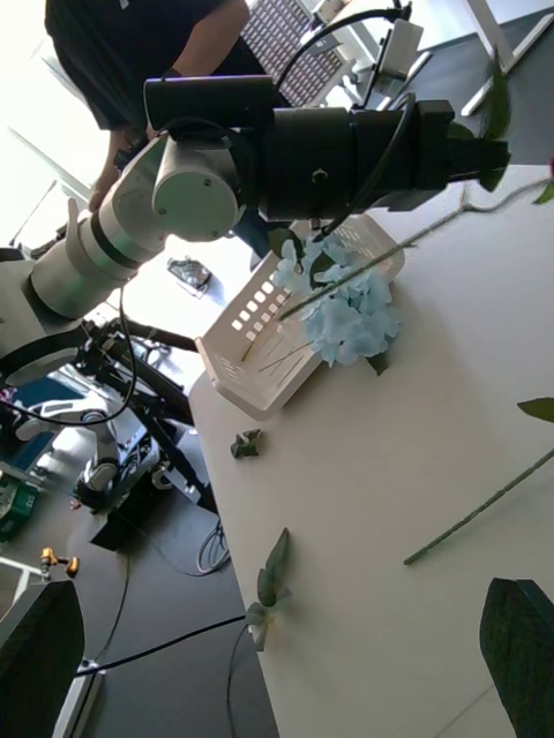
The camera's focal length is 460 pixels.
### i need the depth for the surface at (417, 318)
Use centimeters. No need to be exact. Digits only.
66

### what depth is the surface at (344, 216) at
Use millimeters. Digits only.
368

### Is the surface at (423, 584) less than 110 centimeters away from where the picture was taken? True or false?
True

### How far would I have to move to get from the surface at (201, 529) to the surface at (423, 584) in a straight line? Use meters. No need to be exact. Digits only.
1.78

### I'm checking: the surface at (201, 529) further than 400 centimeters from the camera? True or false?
False

